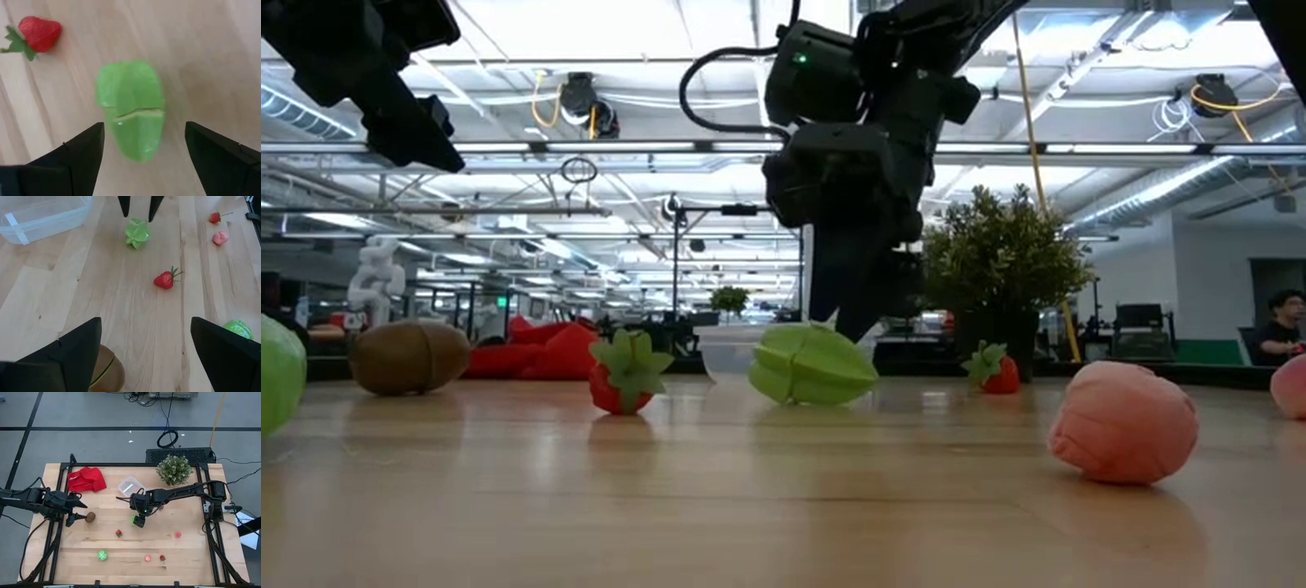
Please estimate how far the point at (x=72, y=10) lies from the green toy fruit located at (x=129, y=109). A rough figure will do. Answer: About 12 cm.
What's the camera's distance to the green toy fruit located at (x=129, y=109)? A rough figure will do. Answer: About 11 cm.
please estimate depth for the point at (x=49, y=25)
A rough figure will do. Answer: About 16 cm.
How far is the point at (x=204, y=132) from where the picture was taken? A rough figure will do. Answer: About 9 cm.
What's the range from the camera to the point at (x=252, y=12)? A rough figure will do. Answer: About 12 cm.
What's the range from the camera to the point at (x=66, y=62)? A rough figure will do. Answer: About 17 cm.
For this image, determine the depth of the point at (x=243, y=91). A rough figure will do. Answer: About 12 cm.
